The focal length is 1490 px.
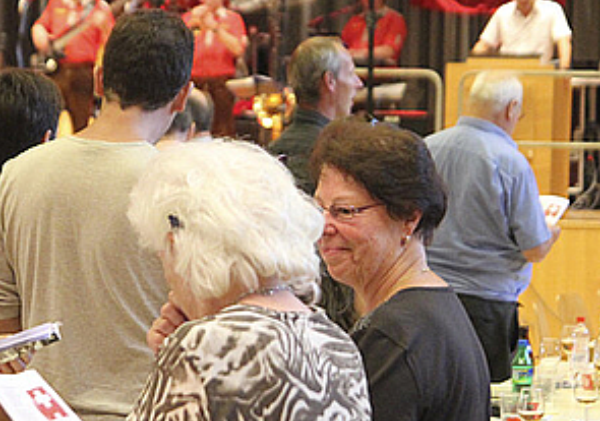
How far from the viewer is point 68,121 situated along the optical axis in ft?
41.0

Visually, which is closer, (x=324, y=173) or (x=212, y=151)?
(x=212, y=151)

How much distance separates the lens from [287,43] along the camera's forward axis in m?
14.1

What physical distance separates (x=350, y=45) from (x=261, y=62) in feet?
2.73

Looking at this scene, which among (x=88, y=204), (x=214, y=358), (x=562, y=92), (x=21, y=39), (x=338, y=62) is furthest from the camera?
(x=21, y=39)

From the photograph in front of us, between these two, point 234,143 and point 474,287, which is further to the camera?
point 474,287

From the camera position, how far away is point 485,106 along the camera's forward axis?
5.78 m

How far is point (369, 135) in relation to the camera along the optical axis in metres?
2.65

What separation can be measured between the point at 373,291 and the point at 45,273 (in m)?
0.72

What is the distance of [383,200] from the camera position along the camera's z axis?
2.61 meters

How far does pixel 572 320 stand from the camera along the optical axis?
7261mm

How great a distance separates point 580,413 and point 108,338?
87.9 inches

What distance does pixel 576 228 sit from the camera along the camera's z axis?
9500mm

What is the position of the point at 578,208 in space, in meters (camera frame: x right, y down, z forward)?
(1.93, -0.01, 10.36)

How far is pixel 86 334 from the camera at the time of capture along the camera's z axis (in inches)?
116

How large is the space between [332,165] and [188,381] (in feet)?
2.93

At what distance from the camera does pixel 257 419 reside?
1838 millimetres

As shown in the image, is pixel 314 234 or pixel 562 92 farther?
pixel 562 92

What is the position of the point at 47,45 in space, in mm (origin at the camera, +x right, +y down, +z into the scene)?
(-2142, -1399, 12611)

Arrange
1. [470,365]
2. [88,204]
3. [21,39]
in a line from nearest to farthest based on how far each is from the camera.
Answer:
[470,365]
[88,204]
[21,39]

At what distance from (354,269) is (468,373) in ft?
0.92

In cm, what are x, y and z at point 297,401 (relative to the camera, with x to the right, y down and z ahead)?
(0, 24, 187)

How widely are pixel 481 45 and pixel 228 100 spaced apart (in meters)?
2.05
